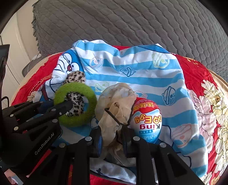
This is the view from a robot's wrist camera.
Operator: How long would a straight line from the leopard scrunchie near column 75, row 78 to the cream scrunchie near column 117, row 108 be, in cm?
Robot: About 10.7 cm
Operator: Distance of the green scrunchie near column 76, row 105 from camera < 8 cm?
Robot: No
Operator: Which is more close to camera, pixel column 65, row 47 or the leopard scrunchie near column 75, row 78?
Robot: The leopard scrunchie near column 75, row 78
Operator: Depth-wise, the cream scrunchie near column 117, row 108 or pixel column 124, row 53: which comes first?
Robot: The cream scrunchie near column 117, row 108
